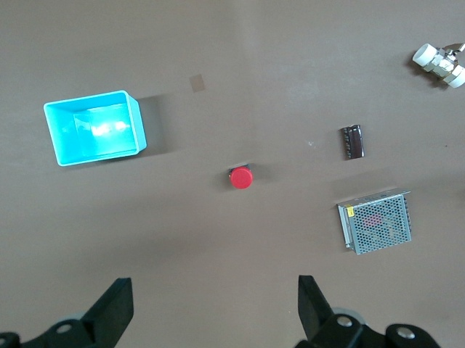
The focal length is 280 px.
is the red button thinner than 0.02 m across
no
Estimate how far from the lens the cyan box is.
It's about 0.545 m away.
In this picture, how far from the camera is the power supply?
It's roughly 0.541 m from the lens.
